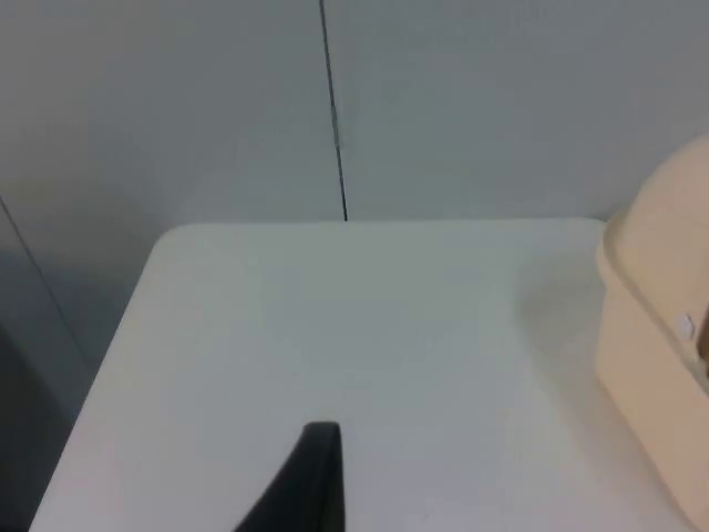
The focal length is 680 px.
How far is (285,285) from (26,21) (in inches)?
13.40

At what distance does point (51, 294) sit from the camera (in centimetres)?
88.7

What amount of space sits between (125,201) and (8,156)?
12.6 centimetres

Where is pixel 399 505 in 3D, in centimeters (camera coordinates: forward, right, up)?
(49.3, 2.9, -16.5)

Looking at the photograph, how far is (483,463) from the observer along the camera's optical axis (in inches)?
20.32

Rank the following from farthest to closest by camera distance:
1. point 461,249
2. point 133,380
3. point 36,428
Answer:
point 36,428 → point 461,249 → point 133,380

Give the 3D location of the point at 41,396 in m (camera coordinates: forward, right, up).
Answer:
(1.050, -0.485, -0.181)

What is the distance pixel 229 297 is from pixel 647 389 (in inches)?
15.26

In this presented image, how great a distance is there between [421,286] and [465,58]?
21.8 cm

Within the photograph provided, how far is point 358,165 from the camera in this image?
2.356ft

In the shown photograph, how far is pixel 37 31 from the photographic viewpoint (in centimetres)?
63.6

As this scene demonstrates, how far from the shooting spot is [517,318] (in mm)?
632

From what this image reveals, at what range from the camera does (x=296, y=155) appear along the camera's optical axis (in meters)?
0.712

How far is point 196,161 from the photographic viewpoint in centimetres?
72.6

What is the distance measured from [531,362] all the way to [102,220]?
1.668 ft

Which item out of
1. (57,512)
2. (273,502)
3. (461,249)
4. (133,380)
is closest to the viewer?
(273,502)

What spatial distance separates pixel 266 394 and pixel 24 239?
0.428 m

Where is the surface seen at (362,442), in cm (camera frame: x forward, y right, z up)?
(53.6, 0.3, -13.0)

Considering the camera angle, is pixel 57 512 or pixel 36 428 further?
pixel 36 428

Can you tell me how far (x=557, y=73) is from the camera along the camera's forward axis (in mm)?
633

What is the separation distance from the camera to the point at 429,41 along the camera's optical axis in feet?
2.032

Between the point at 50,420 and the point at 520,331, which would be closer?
the point at 520,331

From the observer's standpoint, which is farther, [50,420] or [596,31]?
[50,420]
